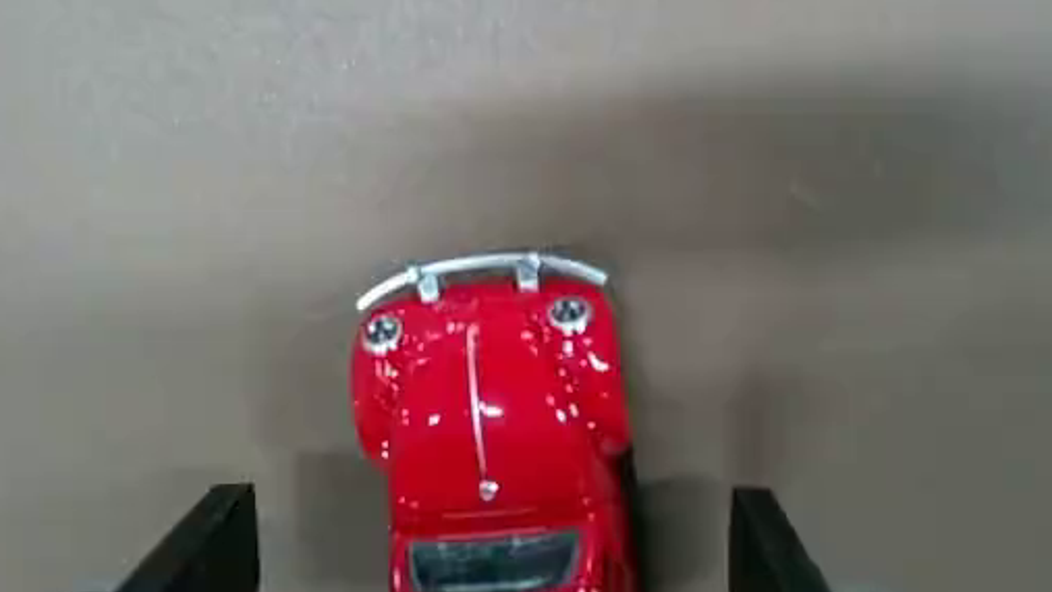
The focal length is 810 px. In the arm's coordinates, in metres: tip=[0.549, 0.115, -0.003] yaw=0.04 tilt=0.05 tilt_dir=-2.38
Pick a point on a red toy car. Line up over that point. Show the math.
Red toy car: at (492, 476)
Spot straight below the gripper: (498, 499)
Offset right in the picture ~ 0.003 m
Offset up in the picture ~ 0.020 m
Picture right, in the arm's axes = (cos(yaw), sin(yaw)) = (cos(0.04), sin(0.04)) = (0.999, 0.040)
Picture up, in the arm's axes = (-sin(yaw), cos(yaw)) = (-0.040, 0.999)
Move = offset right * picture right + offset up * picture up = 0.003 * (0.999, 0.040) + 0.020 * (-0.040, 0.999) = (0.002, 0.020) m
New position = tip + move = (0.549, 0.115) + (0.002, 0.020) = (0.551, 0.135) m
Length of the move = sqrt(0.002**2 + 0.020**2) = 0.02010 m
Lined up before moving (within 0.02 m)? 0.02010 >= 0.02, so no
